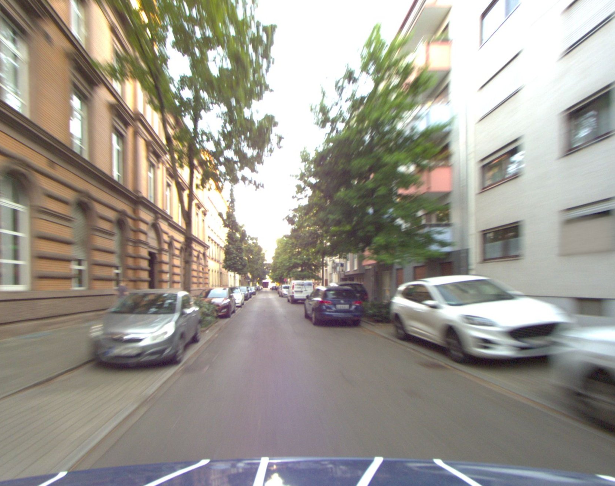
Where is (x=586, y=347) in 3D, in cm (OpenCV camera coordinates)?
(301, 117, 395)

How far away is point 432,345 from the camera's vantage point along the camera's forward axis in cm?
868

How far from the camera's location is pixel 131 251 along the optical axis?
15597 mm

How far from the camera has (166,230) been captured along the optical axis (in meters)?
20.7

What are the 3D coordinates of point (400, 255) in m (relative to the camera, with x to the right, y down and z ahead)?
(3.20, 0.51, 12.49)

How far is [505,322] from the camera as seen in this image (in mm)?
6085

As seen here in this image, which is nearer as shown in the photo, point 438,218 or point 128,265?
point 128,265

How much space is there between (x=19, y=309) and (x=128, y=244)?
7.63m

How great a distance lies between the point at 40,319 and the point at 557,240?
15.1 metres

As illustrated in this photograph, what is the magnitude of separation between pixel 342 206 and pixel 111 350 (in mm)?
11738

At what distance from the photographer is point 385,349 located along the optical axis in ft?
27.3

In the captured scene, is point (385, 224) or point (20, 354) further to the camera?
point (385, 224)

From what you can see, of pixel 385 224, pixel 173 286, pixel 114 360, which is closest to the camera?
pixel 114 360

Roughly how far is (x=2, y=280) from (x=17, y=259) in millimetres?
965

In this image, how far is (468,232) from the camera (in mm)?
15003

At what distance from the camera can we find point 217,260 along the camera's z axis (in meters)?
44.4

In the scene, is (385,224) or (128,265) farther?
(128,265)

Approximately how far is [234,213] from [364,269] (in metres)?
12.0

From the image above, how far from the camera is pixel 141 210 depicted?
1655 cm

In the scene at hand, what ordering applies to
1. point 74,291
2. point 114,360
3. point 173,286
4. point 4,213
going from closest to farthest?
point 114,360 < point 4,213 < point 74,291 < point 173,286

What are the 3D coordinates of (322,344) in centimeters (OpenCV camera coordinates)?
(39, 271, 876)

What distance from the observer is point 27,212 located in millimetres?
8884

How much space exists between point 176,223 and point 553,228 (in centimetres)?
2162
